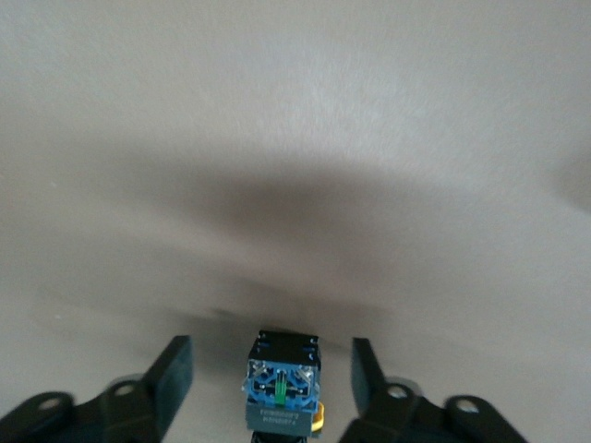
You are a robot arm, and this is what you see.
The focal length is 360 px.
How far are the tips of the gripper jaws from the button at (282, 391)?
2.2 cm
